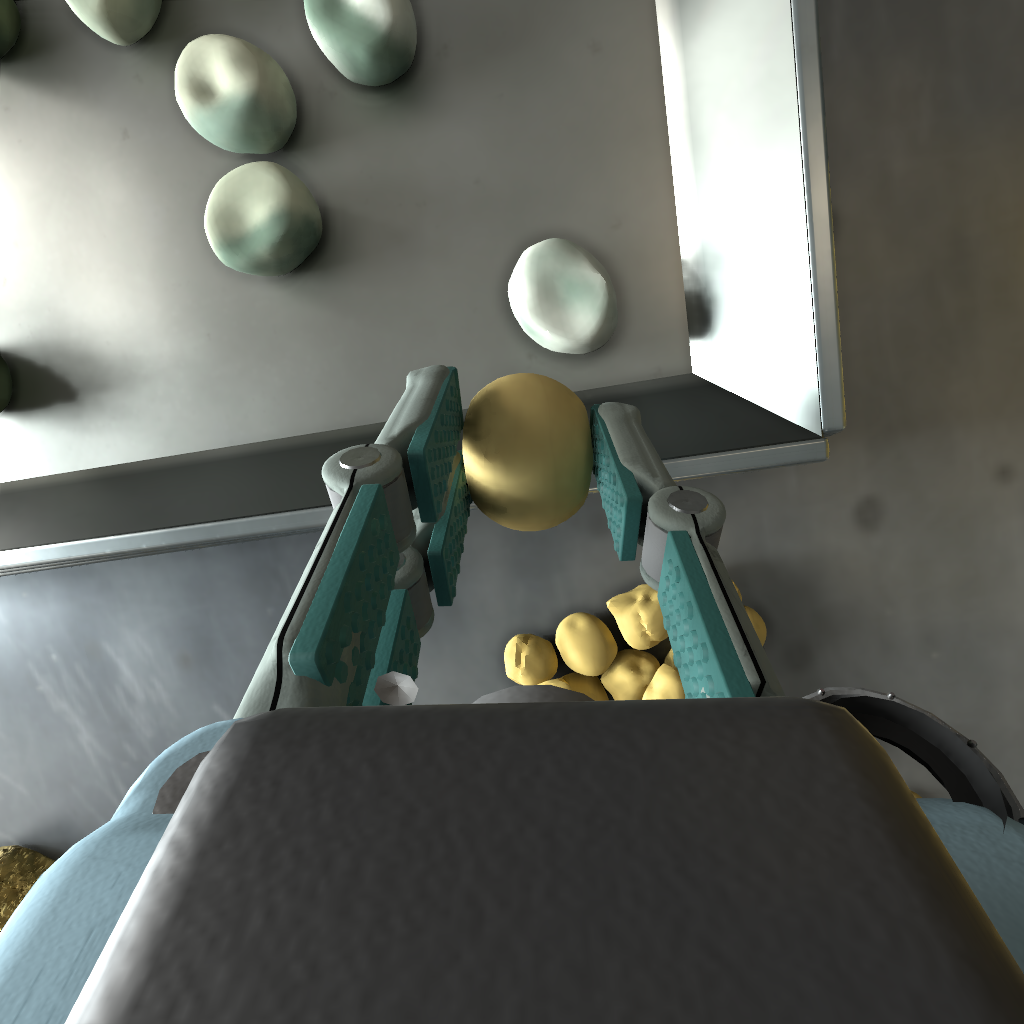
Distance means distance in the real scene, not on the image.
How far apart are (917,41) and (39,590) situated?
0.520 m

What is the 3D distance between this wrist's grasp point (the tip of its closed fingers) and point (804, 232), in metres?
0.125

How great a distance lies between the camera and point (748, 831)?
0.018 meters

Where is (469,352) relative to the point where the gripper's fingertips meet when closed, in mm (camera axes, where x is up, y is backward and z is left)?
(56, -80, 23)

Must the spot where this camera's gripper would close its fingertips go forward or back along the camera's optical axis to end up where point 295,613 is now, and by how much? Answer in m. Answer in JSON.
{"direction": "back", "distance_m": 0.069}

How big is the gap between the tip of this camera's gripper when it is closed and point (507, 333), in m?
0.100

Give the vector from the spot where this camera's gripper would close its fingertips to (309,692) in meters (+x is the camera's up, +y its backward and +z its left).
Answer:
(-0.034, 0.074, 0.028)

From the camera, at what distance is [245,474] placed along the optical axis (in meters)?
0.214

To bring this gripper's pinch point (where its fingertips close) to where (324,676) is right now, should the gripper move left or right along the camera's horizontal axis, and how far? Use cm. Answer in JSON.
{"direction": "left", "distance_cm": 2.7}

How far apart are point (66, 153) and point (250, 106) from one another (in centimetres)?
10.5

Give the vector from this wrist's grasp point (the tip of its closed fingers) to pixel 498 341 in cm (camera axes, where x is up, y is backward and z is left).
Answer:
(6.0, -7.8, 1.0)

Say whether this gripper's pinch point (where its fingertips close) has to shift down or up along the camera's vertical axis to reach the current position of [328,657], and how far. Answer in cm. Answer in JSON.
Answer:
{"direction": "down", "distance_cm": 3.0}

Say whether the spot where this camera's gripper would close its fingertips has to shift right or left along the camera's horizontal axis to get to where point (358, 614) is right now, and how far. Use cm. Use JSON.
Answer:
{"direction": "left", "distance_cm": 2.6}

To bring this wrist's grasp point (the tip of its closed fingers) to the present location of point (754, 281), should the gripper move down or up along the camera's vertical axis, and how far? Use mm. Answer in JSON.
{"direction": "up", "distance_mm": 71}

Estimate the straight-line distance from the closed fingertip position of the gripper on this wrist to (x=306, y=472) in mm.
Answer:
118

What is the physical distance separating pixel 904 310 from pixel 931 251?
26 millimetres

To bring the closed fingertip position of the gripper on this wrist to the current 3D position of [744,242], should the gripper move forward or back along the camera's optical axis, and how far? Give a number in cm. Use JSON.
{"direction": "forward", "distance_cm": 4.5}

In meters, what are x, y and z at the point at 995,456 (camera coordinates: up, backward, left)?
(0.025, -0.225, -0.220)

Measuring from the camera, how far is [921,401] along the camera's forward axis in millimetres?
225

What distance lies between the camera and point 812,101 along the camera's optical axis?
6.16 inches
